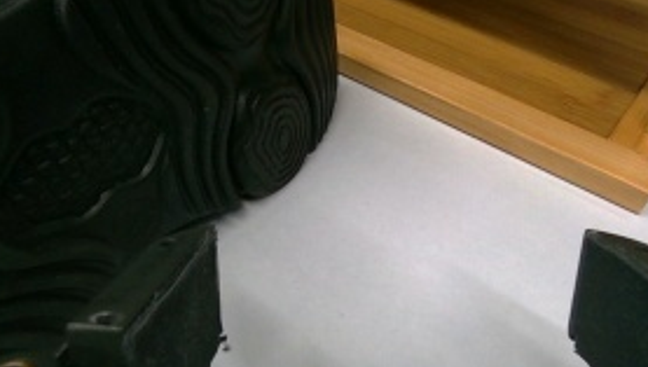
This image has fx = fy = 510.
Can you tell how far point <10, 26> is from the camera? 10.0 centimeters
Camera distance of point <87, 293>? 11.6 centimeters
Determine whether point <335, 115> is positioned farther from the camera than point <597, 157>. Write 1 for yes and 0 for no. 1
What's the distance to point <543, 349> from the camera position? 13.2 centimeters
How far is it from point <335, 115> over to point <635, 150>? 11.1 centimeters
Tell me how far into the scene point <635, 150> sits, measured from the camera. 17.9 centimeters
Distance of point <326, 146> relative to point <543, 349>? 10.1 centimeters
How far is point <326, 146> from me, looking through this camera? 19.0 centimeters
